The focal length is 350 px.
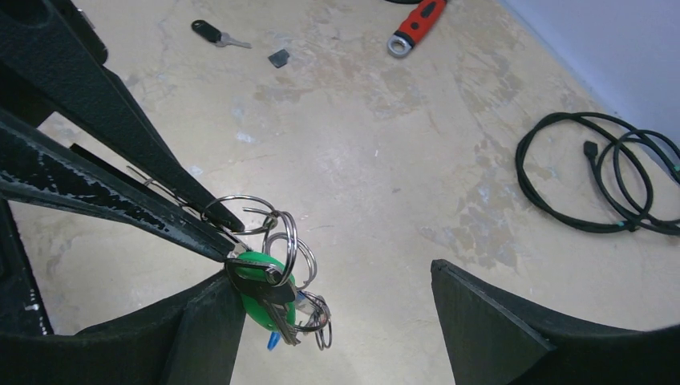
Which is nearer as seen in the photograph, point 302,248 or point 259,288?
point 259,288

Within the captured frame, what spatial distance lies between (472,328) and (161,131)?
42.0cm

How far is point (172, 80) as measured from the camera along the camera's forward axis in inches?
17.28

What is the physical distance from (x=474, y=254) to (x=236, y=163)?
0.293 m

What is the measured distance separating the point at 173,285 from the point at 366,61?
366 millimetres

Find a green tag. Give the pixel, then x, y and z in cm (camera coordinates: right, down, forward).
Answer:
(259,308), at (-3.1, 4.0, 12.5)

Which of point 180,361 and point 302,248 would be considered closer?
point 180,361

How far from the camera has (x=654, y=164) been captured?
0.462 meters

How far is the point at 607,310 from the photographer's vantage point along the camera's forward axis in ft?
1.259

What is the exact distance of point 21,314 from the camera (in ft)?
1.073

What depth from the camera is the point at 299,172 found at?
410 millimetres

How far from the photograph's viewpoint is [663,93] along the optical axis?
45.4 cm

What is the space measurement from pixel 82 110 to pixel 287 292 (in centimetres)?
7.8

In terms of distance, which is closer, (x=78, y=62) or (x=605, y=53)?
(x=78, y=62)

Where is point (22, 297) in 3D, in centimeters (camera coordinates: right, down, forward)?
(-31.3, 9.6, 33.2)

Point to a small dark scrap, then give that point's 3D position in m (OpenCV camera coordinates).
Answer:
[279,58], at (-0.090, -0.186, 0.466)

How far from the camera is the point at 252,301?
0.124m

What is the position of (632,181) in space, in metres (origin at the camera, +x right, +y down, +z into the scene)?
(0.371, -0.020, 0.446)

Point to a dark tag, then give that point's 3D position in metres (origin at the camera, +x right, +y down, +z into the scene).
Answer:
[210,33], at (-0.183, -0.221, 0.465)

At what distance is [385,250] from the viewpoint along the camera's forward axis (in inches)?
15.16
